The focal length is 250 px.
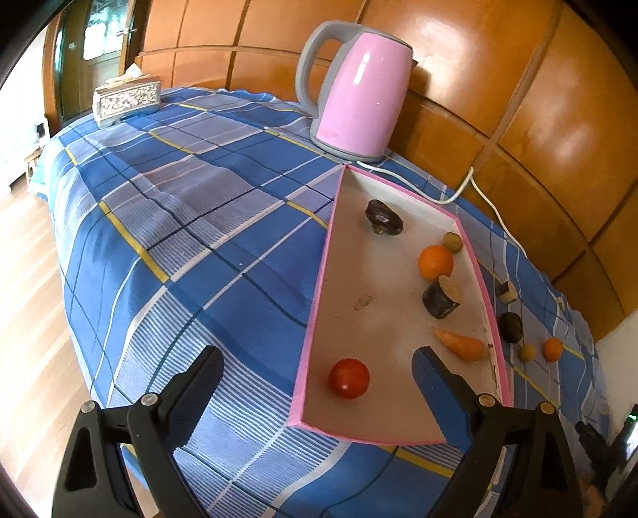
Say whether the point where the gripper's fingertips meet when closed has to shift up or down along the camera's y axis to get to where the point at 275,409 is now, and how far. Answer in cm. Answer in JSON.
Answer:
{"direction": "down", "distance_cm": 5.0}

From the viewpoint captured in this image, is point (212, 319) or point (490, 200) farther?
point (490, 200)

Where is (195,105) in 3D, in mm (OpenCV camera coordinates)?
(-301, -424, 437)

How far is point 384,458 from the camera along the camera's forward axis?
0.429 feet

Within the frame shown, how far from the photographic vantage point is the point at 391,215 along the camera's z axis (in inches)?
9.68

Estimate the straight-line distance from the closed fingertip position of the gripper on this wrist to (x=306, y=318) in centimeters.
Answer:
5.7

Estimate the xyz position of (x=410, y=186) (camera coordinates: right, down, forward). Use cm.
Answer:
(16.2, -16.0, 38.7)

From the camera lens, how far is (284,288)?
0.19 m

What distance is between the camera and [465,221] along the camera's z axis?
39.9 cm

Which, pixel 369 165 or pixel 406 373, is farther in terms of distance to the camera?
pixel 369 165

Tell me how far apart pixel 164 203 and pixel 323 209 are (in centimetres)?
17.7

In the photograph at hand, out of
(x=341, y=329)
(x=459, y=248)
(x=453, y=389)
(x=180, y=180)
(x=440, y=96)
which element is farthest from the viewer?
(x=440, y=96)

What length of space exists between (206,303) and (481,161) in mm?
581

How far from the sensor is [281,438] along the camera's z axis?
0.435 ft

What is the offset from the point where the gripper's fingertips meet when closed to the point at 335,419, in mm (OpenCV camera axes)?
(12, 56, 7)

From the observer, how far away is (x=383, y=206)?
25.2cm

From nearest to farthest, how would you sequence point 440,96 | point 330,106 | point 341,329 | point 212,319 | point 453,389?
point 453,389 → point 212,319 → point 341,329 → point 330,106 → point 440,96

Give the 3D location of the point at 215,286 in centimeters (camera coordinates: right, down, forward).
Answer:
(-7.7, 0.7, 17.4)

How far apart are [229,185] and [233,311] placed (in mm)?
164

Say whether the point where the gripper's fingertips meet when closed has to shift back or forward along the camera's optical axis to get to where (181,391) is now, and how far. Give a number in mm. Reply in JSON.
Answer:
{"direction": "back", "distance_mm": 61}

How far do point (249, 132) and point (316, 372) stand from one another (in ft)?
1.35

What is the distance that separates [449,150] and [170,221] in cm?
54.8

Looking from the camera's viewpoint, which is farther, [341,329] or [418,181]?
[418,181]

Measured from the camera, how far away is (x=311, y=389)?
146mm

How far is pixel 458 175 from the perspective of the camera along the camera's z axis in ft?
1.51

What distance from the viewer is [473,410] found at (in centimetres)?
6.1

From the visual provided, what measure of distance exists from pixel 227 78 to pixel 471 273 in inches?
33.93
